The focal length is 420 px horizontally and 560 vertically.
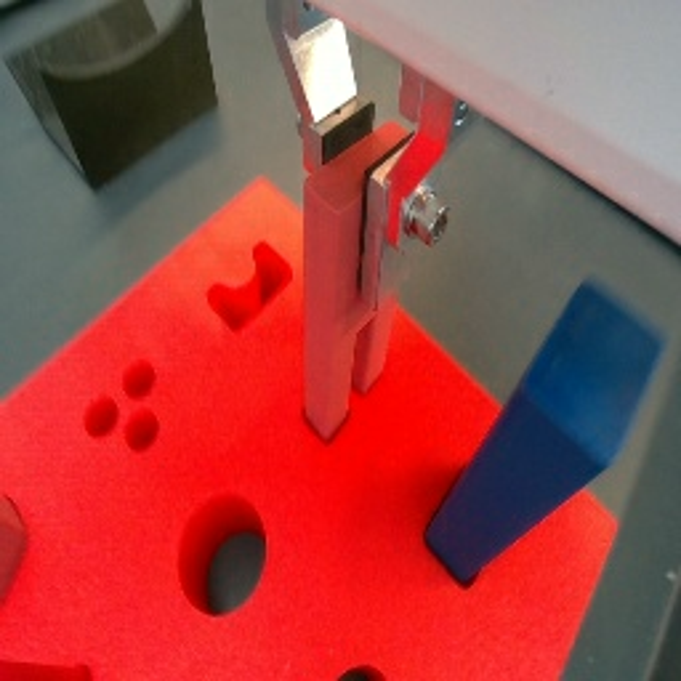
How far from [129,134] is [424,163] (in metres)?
0.288

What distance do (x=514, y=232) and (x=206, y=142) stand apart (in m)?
0.252

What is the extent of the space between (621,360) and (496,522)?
53 mm

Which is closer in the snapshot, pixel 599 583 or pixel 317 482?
pixel 317 482

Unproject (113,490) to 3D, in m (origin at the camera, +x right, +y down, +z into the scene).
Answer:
(-0.093, 0.047, 0.176)

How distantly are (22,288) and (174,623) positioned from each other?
220 mm

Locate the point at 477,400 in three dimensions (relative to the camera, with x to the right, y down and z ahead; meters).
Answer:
(0.069, 0.020, 0.199)

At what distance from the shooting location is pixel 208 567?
0.204 m

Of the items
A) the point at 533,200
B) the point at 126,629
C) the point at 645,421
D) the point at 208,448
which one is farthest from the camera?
the point at 533,200

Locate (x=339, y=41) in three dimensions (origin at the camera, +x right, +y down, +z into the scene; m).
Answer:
(0.002, -0.067, 0.122)

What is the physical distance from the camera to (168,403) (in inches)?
7.60

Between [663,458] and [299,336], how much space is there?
0.220 metres

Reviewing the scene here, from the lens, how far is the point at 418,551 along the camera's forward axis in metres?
0.170

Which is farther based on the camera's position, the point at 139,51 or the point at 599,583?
the point at 139,51

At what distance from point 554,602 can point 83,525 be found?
19.2cm

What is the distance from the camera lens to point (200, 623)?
156 millimetres

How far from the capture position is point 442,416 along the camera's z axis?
0.195 metres

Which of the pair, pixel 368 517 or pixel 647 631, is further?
pixel 647 631

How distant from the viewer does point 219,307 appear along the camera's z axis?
0.228 metres

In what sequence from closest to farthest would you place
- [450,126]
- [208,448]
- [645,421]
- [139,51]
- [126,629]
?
[450,126]
[126,629]
[208,448]
[645,421]
[139,51]

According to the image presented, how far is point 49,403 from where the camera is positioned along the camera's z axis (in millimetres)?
191

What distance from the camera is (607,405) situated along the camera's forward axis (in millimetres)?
88

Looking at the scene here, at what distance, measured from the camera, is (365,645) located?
0.511ft
